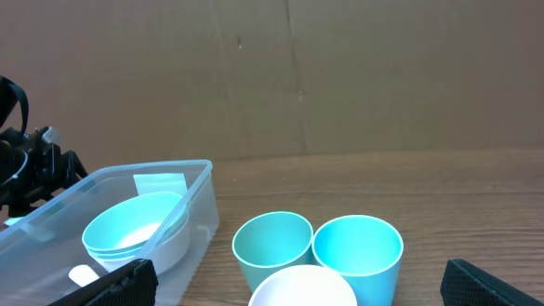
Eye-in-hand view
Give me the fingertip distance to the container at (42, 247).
Something like 39.1 cm.
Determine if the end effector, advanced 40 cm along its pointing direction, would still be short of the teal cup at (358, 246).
No
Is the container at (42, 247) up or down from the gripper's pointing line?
You'd move down.
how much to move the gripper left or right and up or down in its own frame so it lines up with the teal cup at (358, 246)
Move the gripper 6.1 cm right and 12.4 cm down.
